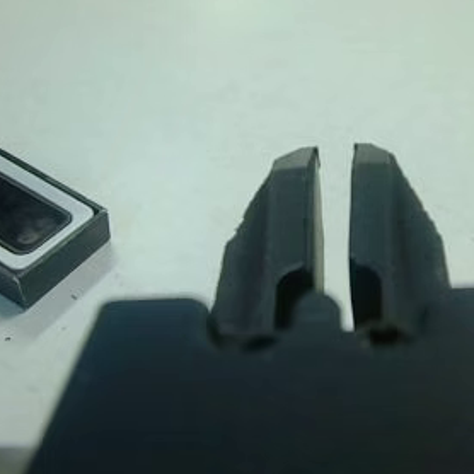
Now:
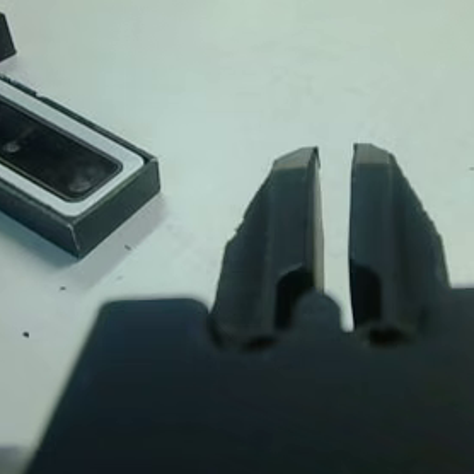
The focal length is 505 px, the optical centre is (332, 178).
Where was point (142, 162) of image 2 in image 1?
[91, 214]
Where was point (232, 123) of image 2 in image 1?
[186, 170]
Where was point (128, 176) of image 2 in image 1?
[77, 227]
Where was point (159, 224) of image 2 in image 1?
[106, 273]
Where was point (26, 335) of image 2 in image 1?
out of view
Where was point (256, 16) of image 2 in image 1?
[216, 62]
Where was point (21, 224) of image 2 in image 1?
out of view
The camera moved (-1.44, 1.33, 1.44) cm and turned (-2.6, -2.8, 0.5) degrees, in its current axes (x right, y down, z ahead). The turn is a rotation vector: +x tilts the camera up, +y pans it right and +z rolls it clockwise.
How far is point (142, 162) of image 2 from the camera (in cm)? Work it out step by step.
In image 1: (91, 214)
Lens distortion: small
With the camera's turn undone = (91, 214) rotated by (2.6, 2.8, -0.5) degrees = (121, 192)
Shift in y = 192 - 162 = 30 px
Pixels from centre = 192 - 178 = 14 px
Depth = (focal length · move down - pixels from centre · move ahead) / shift = (505 · 1.33 - 14 · 1.44) / 30 = (671.65 - 20.16) / 30 = 651.49 / 30 = 21.7 cm
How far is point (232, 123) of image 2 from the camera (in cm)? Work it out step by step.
In image 1: (186, 170)
Lens distortion: small
With the camera's turn undone = (186, 170) rotated by (2.6, 2.8, -0.5) degrees = (212, 148)
Shift in y = 148 - 123 = 25 px
Pixels from centre = 148 - 178 = -30 px
Depth = (focal length · move down - pixels from centre · move ahead) / shift = (505 · 1.33 - (-30) · 1.44) / 25 = (671.65 - (-43.2)) / 25 = 714.85 / 25 = 28.6 cm
